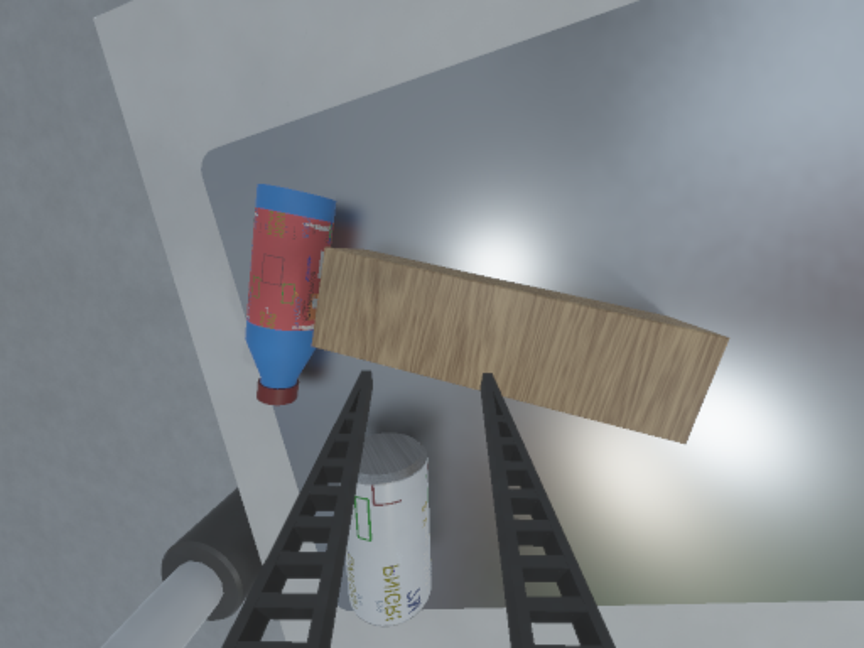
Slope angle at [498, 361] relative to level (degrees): 0
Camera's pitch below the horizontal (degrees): 75
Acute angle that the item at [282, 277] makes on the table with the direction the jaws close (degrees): 80
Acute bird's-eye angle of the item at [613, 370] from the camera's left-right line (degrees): 12
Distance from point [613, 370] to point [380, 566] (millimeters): 203
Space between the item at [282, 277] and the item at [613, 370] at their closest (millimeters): 18
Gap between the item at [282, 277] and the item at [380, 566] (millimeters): 55
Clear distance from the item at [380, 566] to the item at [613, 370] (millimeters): 73
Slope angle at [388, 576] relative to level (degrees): 18
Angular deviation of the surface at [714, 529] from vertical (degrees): 90
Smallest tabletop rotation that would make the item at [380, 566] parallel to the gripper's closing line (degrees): 87
